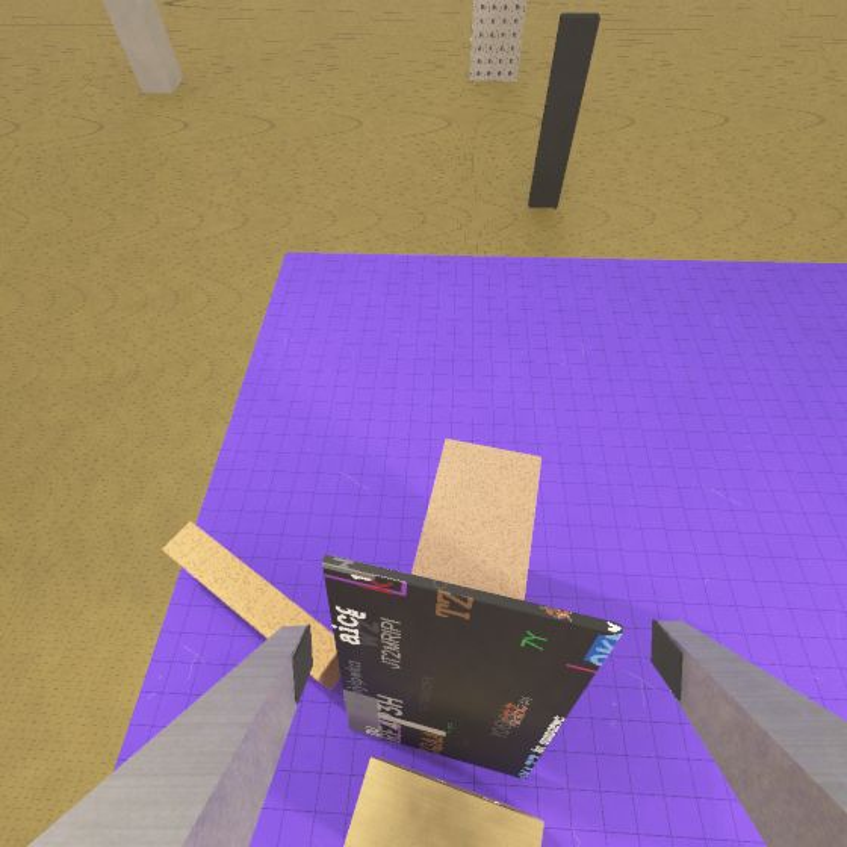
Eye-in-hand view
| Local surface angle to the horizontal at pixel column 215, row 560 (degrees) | 0 degrees |
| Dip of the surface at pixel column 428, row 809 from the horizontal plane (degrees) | 0 degrees |
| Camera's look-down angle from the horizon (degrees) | 56 degrees |
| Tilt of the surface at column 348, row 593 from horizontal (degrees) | 75 degrees |
